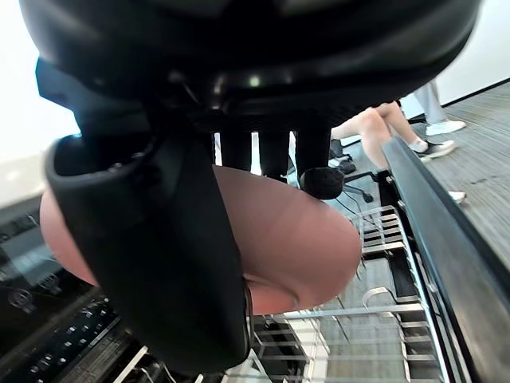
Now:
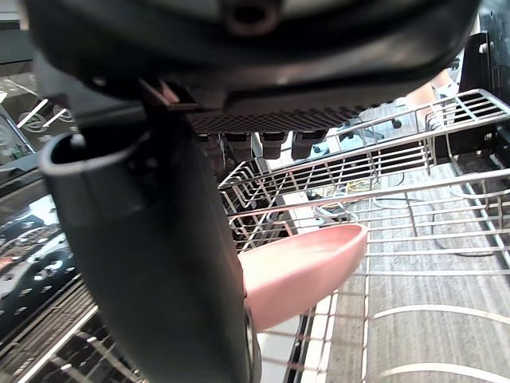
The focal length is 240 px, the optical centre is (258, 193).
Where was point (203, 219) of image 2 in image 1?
on the gripper
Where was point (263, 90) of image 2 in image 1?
on the gripper
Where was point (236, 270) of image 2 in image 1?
on the gripper
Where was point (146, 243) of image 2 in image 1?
on the gripper
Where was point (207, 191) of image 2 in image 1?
on the gripper
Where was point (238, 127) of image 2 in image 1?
on the gripper
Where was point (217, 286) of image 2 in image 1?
on the gripper
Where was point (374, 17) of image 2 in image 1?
on the gripper
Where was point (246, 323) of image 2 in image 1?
on the gripper
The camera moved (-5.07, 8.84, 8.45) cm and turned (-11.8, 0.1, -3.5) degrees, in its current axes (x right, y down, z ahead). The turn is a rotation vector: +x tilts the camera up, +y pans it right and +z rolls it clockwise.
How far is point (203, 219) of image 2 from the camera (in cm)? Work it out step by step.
Same point in image 1: it moves with the camera, so can't triangulate
Depth ~ 6.2 cm
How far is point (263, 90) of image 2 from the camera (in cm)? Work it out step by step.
Same point in image 1: it moves with the camera, so can't triangulate
Depth ~ 6.1 cm
